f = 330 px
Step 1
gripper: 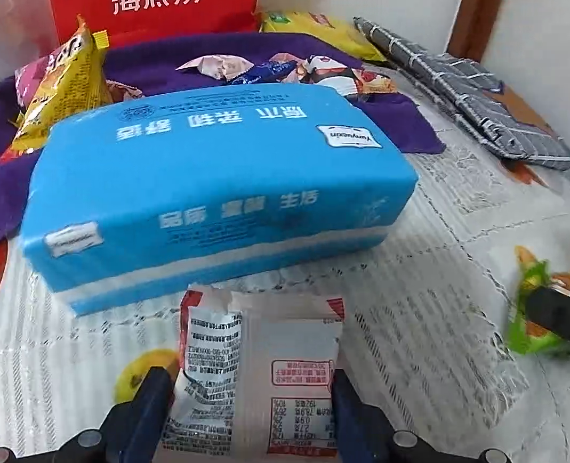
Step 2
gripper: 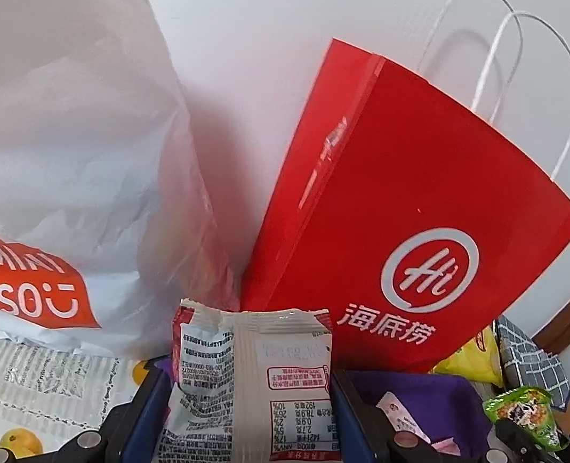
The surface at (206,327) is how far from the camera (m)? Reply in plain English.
It's roughly 0.113 m from the lens.

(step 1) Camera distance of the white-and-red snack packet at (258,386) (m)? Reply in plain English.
Estimated at 0.099 m.

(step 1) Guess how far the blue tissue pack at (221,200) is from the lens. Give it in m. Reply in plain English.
I'd estimate 0.104 m.

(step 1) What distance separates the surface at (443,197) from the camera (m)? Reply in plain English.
0.217 m from the camera.

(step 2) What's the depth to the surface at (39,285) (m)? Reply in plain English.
0.160 m or so.

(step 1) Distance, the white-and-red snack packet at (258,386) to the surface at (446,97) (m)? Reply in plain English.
Roughly 0.370 m.

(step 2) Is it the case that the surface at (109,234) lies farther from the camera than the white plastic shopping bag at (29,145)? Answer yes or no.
yes

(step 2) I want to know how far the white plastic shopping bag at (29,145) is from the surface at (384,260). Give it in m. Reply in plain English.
About 0.217 m apart.

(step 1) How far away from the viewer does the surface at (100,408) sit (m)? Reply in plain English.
Around 0.096 m.

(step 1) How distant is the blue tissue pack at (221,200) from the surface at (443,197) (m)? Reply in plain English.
Around 0.178 m.

